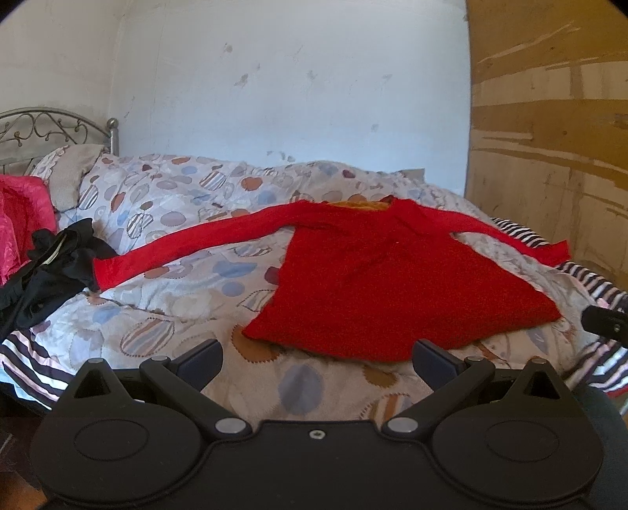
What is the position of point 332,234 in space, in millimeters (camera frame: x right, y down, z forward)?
(27, -67, 535)

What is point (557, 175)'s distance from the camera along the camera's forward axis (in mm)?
785

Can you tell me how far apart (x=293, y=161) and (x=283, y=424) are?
1.648 metres

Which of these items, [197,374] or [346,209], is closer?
[197,374]

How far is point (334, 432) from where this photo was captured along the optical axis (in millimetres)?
58

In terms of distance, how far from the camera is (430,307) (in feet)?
1.059

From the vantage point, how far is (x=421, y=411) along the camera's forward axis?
0.065m

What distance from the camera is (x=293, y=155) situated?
155.7 cm

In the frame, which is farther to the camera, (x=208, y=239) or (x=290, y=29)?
(x=290, y=29)

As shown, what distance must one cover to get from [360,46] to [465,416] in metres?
1.795

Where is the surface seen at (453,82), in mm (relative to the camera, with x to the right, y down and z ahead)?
(803, -1113, 1338)

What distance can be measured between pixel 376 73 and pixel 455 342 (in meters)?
1.608

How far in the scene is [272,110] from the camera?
1.449 metres

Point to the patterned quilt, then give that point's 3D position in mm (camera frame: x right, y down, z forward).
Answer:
[176, 282], at (-202, 17, 386)

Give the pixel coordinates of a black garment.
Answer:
(52, 270)

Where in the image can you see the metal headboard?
(46, 129)

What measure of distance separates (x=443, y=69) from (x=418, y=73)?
17.1 centimetres

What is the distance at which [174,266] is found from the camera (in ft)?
1.481

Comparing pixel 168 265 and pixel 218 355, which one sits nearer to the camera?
pixel 218 355

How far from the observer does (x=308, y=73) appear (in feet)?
4.466
